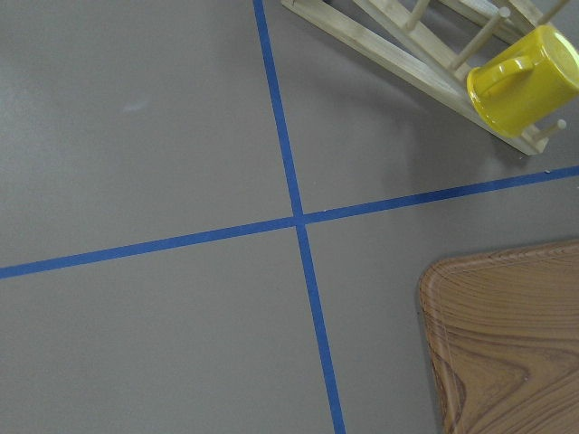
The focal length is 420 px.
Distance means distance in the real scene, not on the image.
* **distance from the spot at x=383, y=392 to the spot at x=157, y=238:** 260 millimeters.
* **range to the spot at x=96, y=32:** 431 millimeters.
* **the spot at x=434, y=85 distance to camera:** 425 millimeters.
